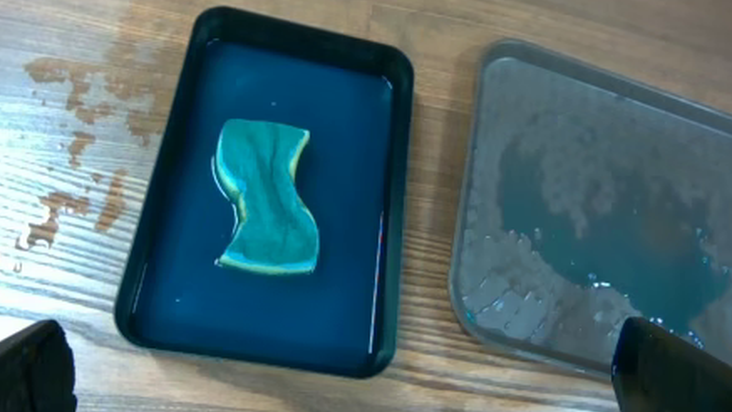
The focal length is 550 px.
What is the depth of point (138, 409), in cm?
35.1
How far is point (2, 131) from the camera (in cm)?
40.3
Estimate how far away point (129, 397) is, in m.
0.35
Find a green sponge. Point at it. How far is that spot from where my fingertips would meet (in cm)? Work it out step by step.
Where the fingertips would meet: pixel (340, 349), depth ≈ 9.5 cm
Green sponge: pixel (273, 245), depth ≈ 38.1 cm
Ahead = object depth − fingertip depth = 38.1 − 9.5 = 28.6 cm
Right of the fingertips ≈ -4.9 cm
Down from the fingertips ≈ 2.8 cm
Total distance = √(ahead² + right² + down²) = √(28.6² + (-4.9)² + 2.8²) = 29.2 cm
